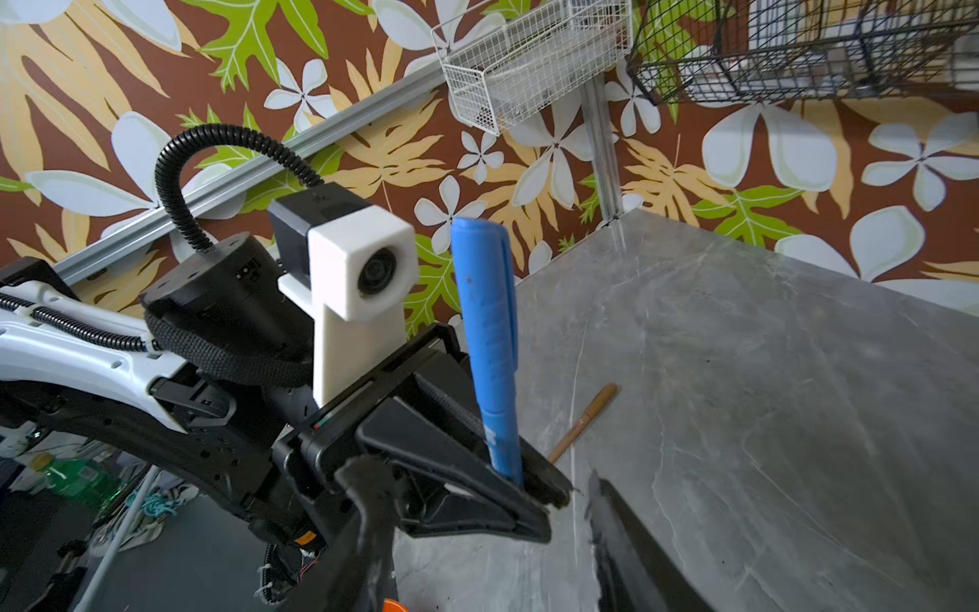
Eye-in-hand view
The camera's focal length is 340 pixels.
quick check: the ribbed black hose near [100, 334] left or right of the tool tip left
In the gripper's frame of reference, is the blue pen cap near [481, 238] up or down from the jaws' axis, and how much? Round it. up: 6 centimeters
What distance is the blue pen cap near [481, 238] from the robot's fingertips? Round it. roughly 7 centimeters
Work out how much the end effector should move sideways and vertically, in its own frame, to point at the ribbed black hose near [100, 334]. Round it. left: 30 centimeters and down: 5 centimeters
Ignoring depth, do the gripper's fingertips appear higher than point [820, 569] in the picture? yes
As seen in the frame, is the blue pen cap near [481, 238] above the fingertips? yes
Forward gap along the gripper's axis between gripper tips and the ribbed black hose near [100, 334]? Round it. roughly 17 centimeters
